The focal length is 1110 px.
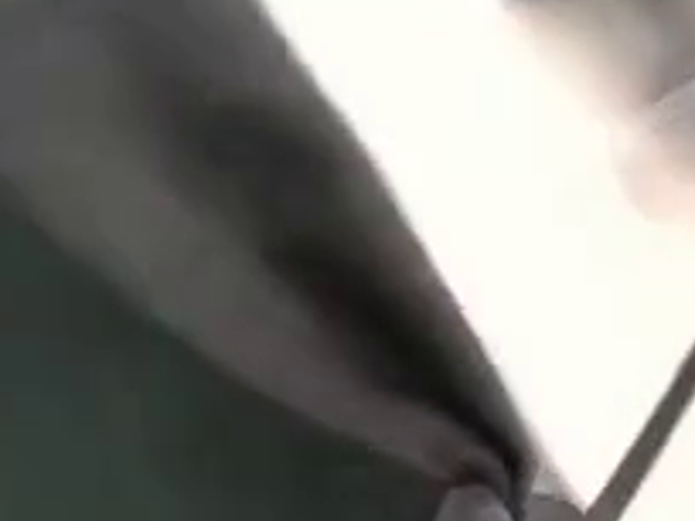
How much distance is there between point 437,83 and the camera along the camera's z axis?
2.222 m

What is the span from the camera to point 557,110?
2486 mm

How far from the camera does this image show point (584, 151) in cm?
249.8

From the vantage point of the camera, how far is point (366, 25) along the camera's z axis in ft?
7.031

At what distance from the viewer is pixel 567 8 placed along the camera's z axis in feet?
8.892

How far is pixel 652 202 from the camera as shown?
2613 millimetres

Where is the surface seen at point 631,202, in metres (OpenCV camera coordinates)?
(0.657, -0.130, 2.551)

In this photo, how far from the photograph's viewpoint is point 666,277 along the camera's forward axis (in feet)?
8.281

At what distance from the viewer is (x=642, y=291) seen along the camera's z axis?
7.967 feet

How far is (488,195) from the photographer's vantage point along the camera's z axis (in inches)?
85.93
